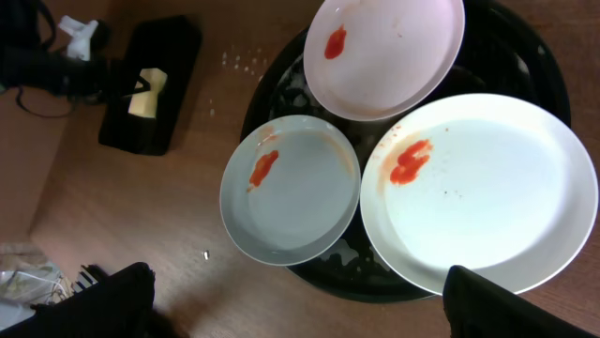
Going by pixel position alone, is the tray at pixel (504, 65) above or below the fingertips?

above

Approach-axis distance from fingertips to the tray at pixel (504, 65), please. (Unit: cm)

~24.5 centimetres

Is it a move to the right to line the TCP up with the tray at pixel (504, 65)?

yes

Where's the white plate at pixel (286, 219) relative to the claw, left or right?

left

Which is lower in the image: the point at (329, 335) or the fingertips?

the point at (329, 335)

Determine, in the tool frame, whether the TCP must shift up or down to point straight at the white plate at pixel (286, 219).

down

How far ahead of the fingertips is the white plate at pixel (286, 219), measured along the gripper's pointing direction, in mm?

~250 millimetres

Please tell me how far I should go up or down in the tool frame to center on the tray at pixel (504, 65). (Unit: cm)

up: 4.0 centimetres

